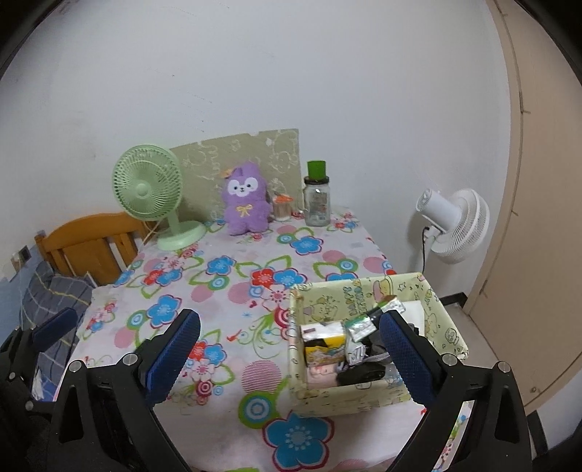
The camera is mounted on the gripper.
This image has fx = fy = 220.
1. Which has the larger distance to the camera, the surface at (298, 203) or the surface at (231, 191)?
Of the surface at (298, 203) and the surface at (231, 191), the more remote from the camera is the surface at (298, 203).
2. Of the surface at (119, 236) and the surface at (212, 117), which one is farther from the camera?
Ranking the surface at (212, 117) and the surface at (119, 236) by depth, the farther comes out as the surface at (119, 236).
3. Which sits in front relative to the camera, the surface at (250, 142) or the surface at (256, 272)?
When the surface at (250, 142) and the surface at (256, 272) are compared by distance to the camera, the closer is the surface at (256, 272).
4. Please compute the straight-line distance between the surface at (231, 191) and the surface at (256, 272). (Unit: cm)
The segment joining the surface at (231, 191) and the surface at (256, 272) has a length of 28.5 cm.
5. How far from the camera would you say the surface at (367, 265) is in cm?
The surface at (367, 265) lies at roughly 48.1 cm from the camera.
